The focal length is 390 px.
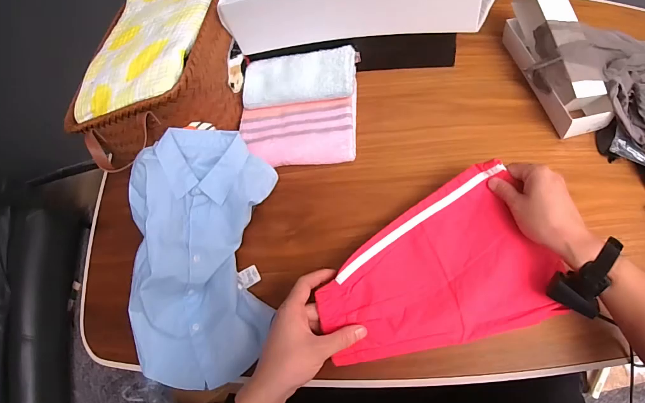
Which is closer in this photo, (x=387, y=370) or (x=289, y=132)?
(x=387, y=370)

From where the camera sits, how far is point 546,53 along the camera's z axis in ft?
1.594

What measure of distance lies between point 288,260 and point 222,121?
240 mm

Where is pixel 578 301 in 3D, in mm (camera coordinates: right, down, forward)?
(286, 111, 360)

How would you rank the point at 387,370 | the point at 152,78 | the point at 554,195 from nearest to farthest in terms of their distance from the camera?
1. the point at 554,195
2. the point at 387,370
3. the point at 152,78

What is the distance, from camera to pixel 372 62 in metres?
0.607

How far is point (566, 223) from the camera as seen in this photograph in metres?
0.356

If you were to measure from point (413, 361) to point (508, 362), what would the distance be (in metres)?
0.124

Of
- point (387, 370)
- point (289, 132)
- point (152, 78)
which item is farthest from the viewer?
point (289, 132)

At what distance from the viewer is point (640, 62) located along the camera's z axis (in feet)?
1.402

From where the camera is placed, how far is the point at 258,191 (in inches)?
20.67

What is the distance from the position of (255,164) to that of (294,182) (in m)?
0.071

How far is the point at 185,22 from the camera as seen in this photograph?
51.3cm

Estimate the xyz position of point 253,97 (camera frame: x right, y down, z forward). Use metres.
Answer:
(-0.116, -0.167, 0.606)

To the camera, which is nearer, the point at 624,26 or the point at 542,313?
the point at 542,313

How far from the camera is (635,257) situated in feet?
1.305

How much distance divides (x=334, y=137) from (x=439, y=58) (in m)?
0.220

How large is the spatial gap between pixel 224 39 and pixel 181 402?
977 millimetres

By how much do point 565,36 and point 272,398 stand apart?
2.013 feet

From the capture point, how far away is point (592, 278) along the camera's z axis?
326mm

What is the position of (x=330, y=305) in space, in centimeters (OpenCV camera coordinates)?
(0.8, 12.0, 44.2)

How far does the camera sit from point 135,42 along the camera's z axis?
53.5cm

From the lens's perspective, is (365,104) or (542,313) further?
(365,104)
